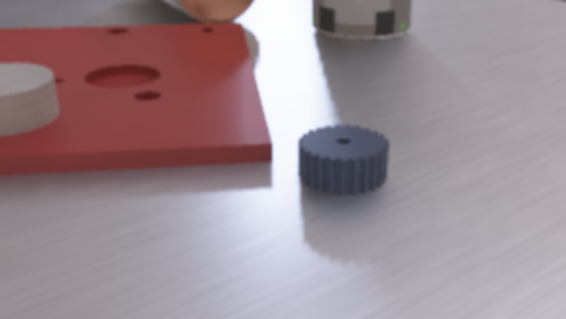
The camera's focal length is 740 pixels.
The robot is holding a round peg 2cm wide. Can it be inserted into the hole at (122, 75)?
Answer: Yes.
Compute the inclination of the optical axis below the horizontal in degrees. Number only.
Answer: 24
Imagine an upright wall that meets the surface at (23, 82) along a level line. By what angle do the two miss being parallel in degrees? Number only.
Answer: 88
